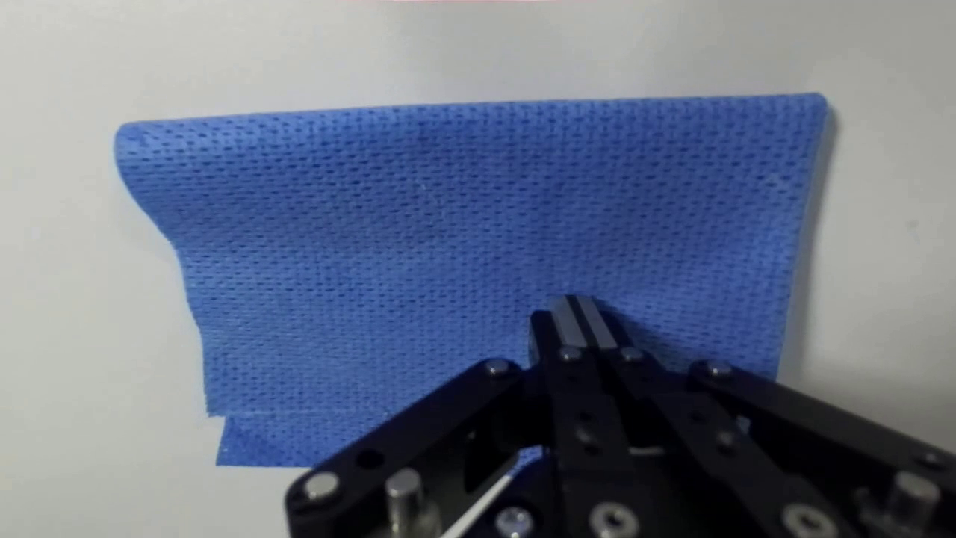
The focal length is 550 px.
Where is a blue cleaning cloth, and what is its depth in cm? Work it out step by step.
Pixel: (376, 229)
Edge pixels: (187, 295), (793, 261)
Span in the image = sqrt((793 - 187)^2 + (295 - 261)^2) = 607 px
True span ≈ 18.9 cm
Depth = focal length * true span / span in the image = 550 * 18.9 / 607 = 17.1 cm
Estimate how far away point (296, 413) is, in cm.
19.7
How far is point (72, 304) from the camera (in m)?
0.20
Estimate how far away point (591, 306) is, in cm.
16.1
